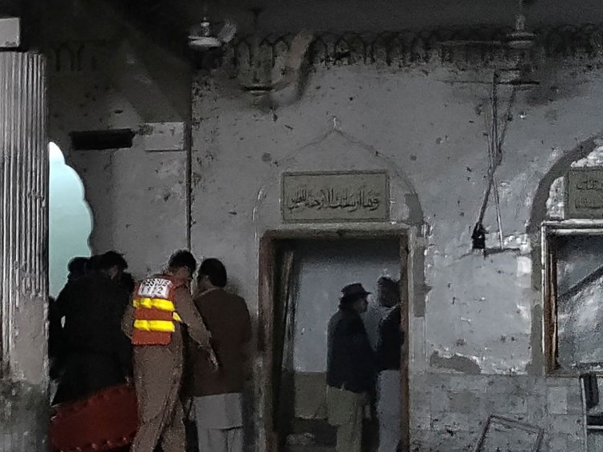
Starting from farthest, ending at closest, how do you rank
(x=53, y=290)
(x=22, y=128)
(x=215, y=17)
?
(x=53, y=290) → (x=215, y=17) → (x=22, y=128)

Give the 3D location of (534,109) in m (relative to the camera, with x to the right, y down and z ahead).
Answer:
(1.69, -0.84, 8.75)

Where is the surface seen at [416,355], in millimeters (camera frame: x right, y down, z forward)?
(843, 952, 8760)

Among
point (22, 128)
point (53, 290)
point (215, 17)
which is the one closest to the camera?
point (22, 128)

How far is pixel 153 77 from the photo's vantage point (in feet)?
28.9

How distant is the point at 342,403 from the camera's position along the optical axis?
9100 mm

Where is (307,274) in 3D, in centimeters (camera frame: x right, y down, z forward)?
(6, 48, 1185)

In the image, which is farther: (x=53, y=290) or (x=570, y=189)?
(x=53, y=290)

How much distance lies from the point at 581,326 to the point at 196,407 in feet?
12.5

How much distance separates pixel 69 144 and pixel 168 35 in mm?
1316

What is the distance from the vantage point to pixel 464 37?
28.6 ft

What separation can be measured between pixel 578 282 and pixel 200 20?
3945 mm

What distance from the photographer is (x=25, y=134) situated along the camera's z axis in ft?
20.1

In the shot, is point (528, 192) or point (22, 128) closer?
point (22, 128)

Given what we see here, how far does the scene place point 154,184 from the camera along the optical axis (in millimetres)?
9063

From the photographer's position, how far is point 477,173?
8768mm

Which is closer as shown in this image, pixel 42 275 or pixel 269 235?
pixel 42 275

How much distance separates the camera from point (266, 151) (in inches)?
355

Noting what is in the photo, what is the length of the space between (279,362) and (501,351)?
1.71m

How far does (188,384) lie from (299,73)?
251 cm

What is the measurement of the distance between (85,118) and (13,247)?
3332 mm

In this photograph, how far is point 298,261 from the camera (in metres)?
11.7

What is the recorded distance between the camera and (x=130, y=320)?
7.64m
